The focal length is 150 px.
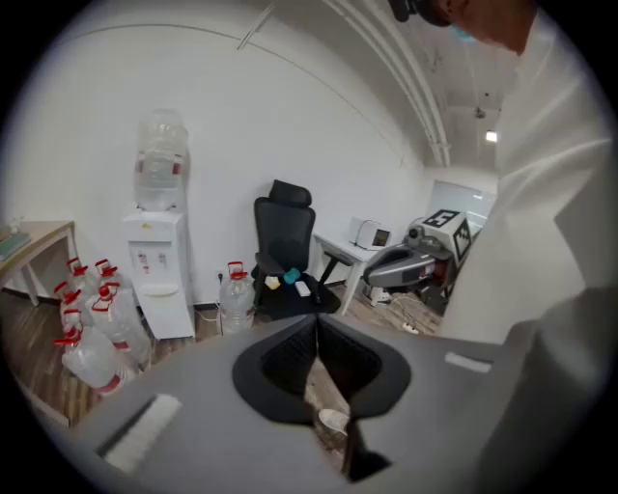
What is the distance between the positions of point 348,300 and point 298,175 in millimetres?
1102

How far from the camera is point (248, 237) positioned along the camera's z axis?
104.7cm

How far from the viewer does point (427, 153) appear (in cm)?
226.5

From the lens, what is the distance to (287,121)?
34.37 inches

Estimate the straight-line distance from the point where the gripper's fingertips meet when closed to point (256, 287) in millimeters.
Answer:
732

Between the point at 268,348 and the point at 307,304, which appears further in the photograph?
the point at 307,304

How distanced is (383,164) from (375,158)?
8.06 inches

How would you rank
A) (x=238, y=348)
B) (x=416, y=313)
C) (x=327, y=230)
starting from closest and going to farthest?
(x=238, y=348) → (x=327, y=230) → (x=416, y=313)

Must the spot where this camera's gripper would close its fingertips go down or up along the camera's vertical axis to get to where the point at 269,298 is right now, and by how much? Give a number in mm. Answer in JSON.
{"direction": "down", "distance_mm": 267}

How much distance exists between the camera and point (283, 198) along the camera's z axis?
100.1cm

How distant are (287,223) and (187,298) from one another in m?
0.853

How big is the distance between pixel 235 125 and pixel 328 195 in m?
0.915

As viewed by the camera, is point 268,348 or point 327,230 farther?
point 327,230

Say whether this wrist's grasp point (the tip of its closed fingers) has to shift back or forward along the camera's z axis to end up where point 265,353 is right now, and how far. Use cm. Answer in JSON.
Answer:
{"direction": "back", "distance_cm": 5.2}

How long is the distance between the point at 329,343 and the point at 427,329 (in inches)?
84.19

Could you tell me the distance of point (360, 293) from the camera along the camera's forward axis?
193.7 cm

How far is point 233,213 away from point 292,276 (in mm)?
618

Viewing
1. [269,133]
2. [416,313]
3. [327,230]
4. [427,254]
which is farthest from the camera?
[416,313]

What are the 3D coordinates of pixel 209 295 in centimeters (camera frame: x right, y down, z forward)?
(-82.0, 40.8, 101.5)

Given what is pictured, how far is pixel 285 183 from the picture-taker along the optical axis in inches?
39.53

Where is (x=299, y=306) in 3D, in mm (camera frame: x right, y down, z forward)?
(-62, 365, 835)

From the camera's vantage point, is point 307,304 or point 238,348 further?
point 307,304

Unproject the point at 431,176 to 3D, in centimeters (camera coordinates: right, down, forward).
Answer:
(253.0, -146.0, 236.8)

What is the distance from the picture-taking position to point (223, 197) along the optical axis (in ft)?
2.831

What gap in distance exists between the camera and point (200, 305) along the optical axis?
3.231 feet

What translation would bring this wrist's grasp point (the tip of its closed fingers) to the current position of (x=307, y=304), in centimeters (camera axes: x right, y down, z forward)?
(-2.4, 31.2, 75.7)

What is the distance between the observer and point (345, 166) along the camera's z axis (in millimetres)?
1274
